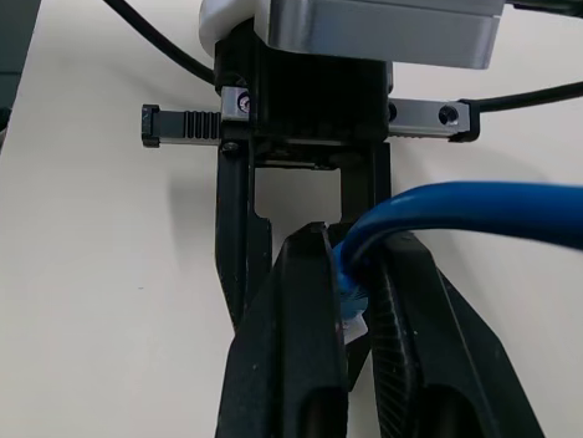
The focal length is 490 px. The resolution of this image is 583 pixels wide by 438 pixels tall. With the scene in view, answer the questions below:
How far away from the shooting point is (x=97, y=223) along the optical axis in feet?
0.604

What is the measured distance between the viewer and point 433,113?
147 millimetres

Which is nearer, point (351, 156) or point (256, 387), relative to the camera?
point (256, 387)

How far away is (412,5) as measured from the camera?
80 mm

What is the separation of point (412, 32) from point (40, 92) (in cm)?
19.4

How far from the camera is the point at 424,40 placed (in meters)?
0.083

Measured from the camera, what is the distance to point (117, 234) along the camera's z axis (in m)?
0.182

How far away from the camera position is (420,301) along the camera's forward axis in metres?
0.069

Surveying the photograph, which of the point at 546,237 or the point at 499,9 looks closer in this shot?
the point at 546,237

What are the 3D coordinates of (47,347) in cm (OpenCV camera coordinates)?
(-7.7, 4.1, 15.7)

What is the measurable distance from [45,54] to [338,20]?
0.204 m

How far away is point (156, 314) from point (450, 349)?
0.400ft

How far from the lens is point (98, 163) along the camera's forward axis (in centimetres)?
20.1

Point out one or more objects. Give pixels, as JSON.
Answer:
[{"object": "blue cable", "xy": [523, 212]}]

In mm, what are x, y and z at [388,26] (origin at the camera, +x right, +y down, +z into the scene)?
(17, -33, 82)

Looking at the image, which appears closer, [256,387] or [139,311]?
[256,387]

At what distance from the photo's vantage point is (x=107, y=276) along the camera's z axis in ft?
0.565

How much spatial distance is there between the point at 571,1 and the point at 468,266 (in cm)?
11.6
